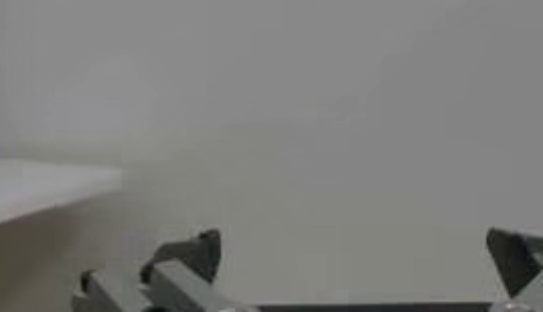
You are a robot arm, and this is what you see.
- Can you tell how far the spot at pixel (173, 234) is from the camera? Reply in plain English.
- The spot at pixel (173, 234) sits 0.699 m from the camera.
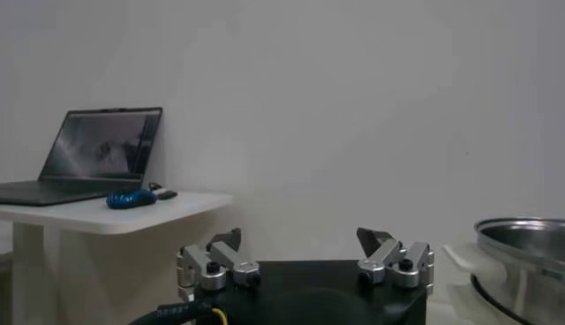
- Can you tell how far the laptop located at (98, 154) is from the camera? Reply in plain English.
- The laptop located at (98, 154) sits 0.712 m from the camera.
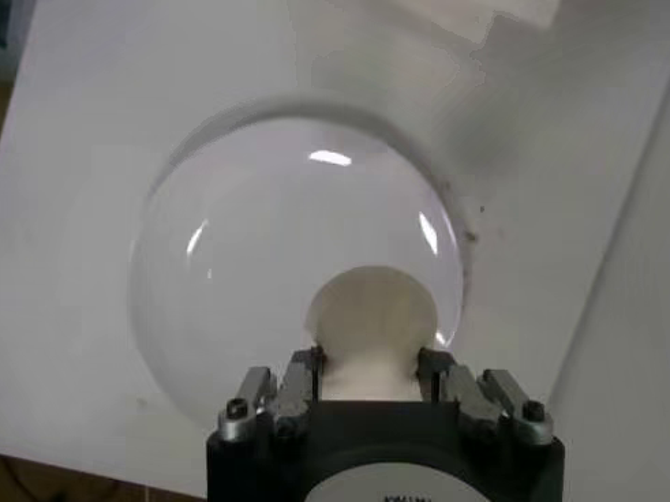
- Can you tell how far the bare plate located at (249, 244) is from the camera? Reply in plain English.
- The bare plate located at (249, 244) sits 0.429 m from the camera.
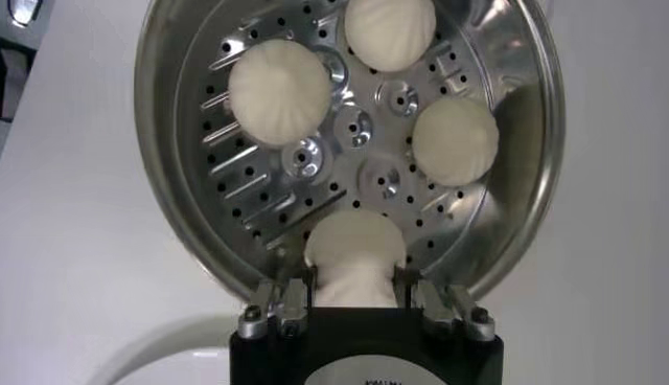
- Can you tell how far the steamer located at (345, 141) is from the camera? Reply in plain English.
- The steamer located at (345, 141) sits 0.292 m from the camera.
